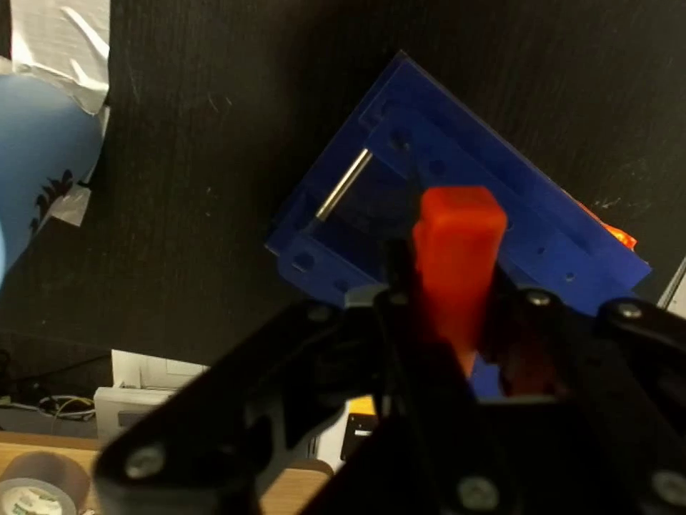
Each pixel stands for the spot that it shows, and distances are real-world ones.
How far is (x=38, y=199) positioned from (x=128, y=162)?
0.092m

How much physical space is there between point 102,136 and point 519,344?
0.813ft

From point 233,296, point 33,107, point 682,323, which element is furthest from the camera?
point 233,296

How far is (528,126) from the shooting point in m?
0.287

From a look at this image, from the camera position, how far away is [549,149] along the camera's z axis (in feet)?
0.959

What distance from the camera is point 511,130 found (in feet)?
0.943

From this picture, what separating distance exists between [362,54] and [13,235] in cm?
17.9

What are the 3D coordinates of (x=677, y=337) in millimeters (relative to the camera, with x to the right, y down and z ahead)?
(73, 17, 113)

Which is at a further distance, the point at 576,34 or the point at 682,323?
the point at 576,34

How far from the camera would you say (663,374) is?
0.114 m

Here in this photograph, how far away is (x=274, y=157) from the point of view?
0.291 m

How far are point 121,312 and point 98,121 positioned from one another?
0.390ft

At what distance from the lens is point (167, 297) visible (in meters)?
0.329

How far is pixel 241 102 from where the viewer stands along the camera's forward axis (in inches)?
10.98

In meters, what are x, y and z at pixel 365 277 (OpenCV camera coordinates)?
(0.009, 0.008, 0.211)

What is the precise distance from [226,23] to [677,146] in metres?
0.254

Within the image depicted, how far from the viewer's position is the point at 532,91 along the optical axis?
0.916 ft

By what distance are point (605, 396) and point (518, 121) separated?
0.745ft

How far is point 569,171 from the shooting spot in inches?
11.70

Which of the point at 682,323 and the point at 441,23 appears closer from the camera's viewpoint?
the point at 682,323

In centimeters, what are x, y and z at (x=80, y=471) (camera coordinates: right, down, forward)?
(-34.0, 27.8, 68.4)

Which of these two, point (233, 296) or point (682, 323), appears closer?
point (682, 323)

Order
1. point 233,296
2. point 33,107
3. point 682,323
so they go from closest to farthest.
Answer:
point 682,323
point 33,107
point 233,296
